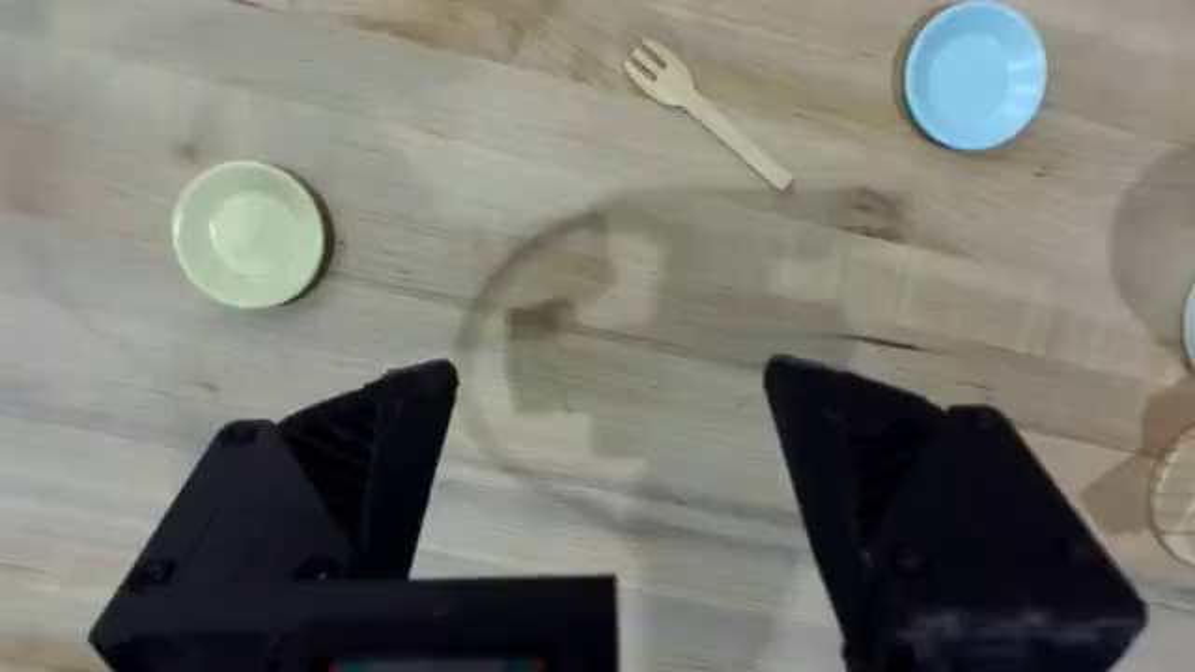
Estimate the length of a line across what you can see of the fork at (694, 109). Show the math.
True size ≈ 10.8 cm
Edges: (633, 48), (772, 186)
Size in pixels = √((772 − 633)² + (186 − 48)²) = 196 px
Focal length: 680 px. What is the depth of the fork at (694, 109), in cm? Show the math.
Depth = focal length × true size / size in pixels = 680 × 10.8 / 196 = 37.5 cm
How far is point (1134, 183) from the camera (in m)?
0.401
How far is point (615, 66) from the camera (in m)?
0.378
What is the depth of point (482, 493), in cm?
40.4
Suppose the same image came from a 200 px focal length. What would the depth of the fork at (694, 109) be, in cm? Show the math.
Depth = focal length × true size / size in pixels = 200 × 10.8 / 196 = 11.0 cm
